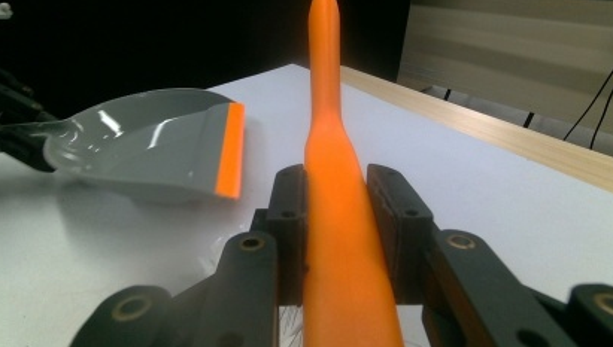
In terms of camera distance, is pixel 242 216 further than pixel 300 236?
Yes

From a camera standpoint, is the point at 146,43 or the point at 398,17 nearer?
the point at 146,43

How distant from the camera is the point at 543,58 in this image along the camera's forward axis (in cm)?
115.7

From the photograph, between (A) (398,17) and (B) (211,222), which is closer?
(B) (211,222)

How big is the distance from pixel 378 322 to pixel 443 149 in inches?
11.36

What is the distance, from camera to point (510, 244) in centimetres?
22.2

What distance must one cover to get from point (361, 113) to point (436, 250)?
34.5cm

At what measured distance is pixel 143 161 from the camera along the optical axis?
0.292 meters

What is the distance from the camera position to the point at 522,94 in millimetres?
1262

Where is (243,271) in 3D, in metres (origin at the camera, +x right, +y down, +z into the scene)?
(-0.012, 0.018, 0.061)

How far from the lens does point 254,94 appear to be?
46.7 centimetres

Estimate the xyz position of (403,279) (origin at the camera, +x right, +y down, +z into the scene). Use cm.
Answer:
(2.3, 2.5, 7.7)

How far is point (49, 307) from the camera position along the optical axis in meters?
0.201

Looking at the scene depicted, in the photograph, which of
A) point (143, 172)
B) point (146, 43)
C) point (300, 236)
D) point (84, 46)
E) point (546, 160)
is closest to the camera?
point (300, 236)

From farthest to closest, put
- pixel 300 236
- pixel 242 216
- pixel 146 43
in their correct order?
pixel 146 43 → pixel 242 216 → pixel 300 236

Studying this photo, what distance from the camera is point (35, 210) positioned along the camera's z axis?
0.914ft

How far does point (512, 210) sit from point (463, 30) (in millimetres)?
1365

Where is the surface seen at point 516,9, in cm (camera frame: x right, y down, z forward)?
(76.5, -59.7, 116.6)

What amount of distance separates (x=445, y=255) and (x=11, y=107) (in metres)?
0.359

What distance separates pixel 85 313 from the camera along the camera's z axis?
19.6 cm

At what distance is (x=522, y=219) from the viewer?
0.240 metres

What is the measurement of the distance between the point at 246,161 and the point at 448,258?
278 millimetres

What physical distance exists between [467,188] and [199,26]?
2.559 ft
